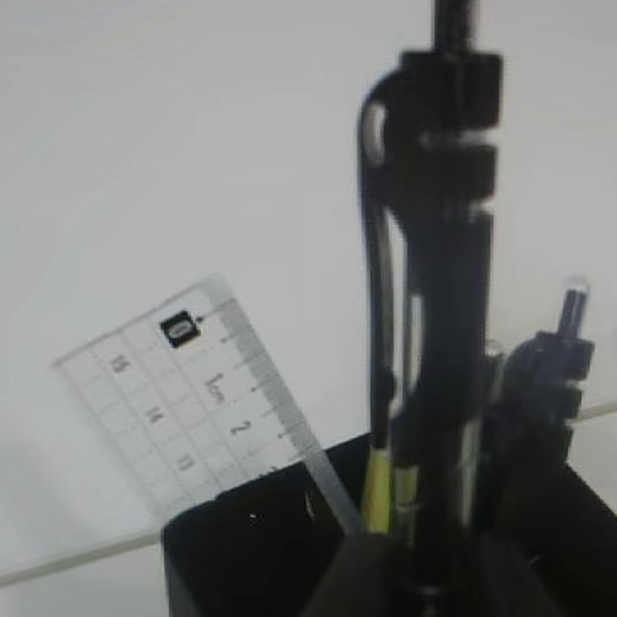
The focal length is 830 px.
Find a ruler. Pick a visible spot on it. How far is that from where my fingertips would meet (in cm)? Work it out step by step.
Where the fingertips would meet: pixel (429, 596), depth ~ 12.0 cm
Ruler: pixel (202, 408), depth ~ 13.6 cm
Forward = object depth - fingertip depth = 13.6 - 12.0 = 1.6 cm
Right of the fingertips ~ -3.7 cm
Down from the fingertips ~ -2.7 cm
Straight-line distance = sqrt(forward**2 + right**2 + down**2) = sqrt(1.6**2 + (-3.7)**2 + (-2.7)**2) = 4.9 cm
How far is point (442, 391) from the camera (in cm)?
9.7
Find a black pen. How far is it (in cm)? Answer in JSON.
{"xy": [438, 323], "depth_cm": 9.4}
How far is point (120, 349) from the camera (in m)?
0.129
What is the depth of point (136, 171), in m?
0.382
